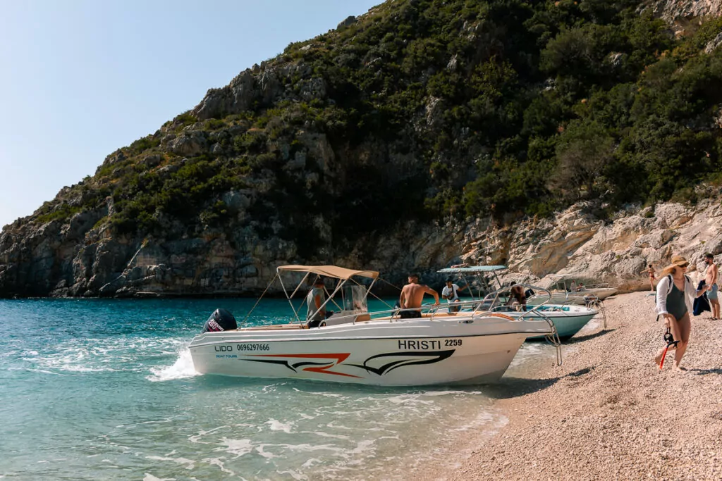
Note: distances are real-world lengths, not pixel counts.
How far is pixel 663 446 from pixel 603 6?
5707 cm

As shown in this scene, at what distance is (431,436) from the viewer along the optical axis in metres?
6.76

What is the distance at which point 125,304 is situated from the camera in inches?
1387

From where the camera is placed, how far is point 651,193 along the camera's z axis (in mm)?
30344

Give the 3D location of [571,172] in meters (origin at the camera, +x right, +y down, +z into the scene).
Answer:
(16.31, -5.25, 35.06)

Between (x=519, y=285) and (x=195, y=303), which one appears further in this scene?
(x=195, y=303)

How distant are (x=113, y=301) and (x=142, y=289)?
3767 mm

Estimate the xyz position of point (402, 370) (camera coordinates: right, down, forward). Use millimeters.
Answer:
(845, 2671, 9266)

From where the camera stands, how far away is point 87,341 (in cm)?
1780

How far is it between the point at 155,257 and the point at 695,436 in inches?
1743

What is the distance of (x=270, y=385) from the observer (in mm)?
10383

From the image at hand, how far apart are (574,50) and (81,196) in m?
53.6

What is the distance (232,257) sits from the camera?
143ft

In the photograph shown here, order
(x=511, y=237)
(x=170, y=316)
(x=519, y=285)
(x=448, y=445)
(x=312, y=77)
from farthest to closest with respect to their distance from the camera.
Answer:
1. (x=312, y=77)
2. (x=511, y=237)
3. (x=170, y=316)
4. (x=519, y=285)
5. (x=448, y=445)

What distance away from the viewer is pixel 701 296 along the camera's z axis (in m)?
11.2

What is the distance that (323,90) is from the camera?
53.7 m

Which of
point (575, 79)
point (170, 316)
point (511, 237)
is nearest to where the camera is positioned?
point (170, 316)

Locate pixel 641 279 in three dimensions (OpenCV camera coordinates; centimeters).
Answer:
(1552, 215, 2505)

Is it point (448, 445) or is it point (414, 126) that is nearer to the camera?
point (448, 445)

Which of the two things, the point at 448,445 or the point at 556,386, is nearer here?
the point at 448,445

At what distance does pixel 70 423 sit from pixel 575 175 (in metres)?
35.6

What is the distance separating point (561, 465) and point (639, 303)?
610 inches

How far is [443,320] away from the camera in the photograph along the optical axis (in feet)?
29.0
